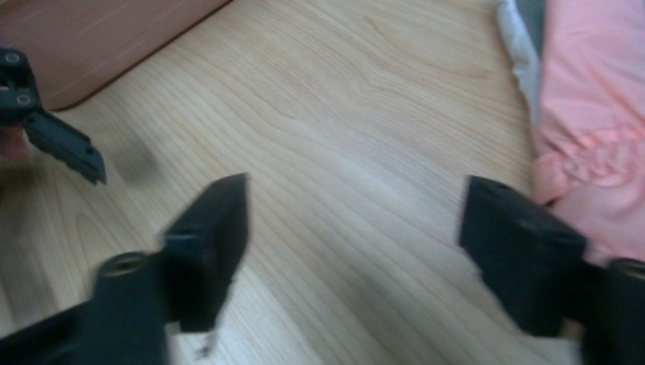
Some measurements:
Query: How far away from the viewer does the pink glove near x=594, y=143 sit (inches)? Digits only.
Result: 4.7
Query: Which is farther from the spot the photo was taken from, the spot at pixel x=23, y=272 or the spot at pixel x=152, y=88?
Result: spot at pixel x=152, y=88
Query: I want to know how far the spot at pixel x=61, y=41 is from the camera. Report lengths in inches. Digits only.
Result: 8.3
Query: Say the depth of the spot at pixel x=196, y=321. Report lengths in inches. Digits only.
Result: 2.6
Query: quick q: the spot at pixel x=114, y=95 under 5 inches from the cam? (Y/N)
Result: N
